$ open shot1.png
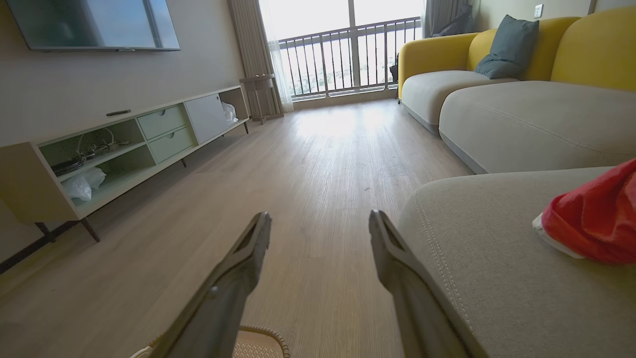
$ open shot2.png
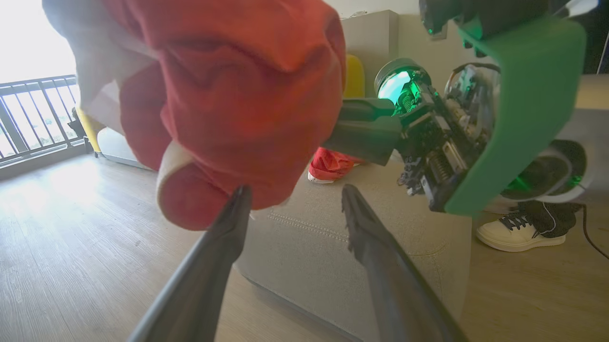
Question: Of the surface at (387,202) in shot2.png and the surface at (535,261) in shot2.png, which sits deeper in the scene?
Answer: surface at (535,261) in shot2.png

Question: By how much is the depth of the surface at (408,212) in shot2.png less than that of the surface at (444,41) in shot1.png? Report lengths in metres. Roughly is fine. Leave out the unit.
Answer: 1.8

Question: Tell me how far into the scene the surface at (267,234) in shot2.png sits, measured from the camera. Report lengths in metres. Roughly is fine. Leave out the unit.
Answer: 0.5

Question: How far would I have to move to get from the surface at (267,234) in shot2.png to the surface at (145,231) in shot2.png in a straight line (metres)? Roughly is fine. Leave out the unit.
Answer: 0.9

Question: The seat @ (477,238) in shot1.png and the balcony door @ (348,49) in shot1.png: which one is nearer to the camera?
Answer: seat

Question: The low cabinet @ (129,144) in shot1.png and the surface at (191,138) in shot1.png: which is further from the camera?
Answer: surface at (191,138) in shot1.png

